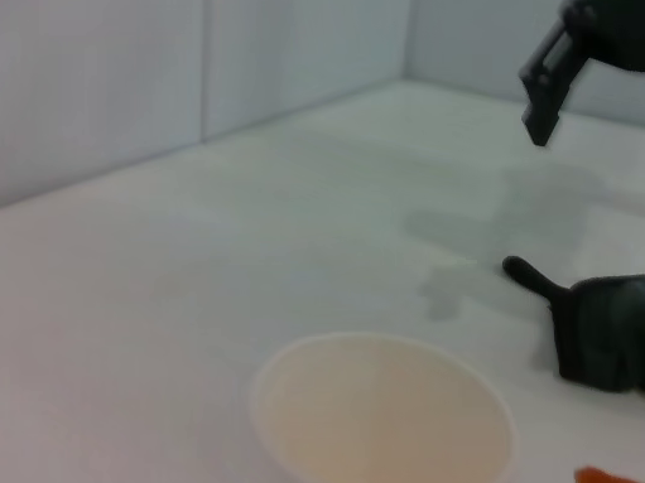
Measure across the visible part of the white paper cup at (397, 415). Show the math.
Real size ≈ 11.5 cm
Opposite edges: (250, 415), (509, 415)
Apparent size = 509 - 250 = 259 px
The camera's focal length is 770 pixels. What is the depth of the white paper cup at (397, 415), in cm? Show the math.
Distance from the camera = focal length × real size / apparent size = 770 × 11.5 / 259 = 34.2 cm
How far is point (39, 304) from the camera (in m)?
0.389
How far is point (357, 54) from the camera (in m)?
0.831
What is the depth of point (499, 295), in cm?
45.0
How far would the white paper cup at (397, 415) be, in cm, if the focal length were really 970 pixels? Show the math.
Distance from the camera = focal length × real size / apparent size = 970 × 11.5 / 259 = 43.1 cm
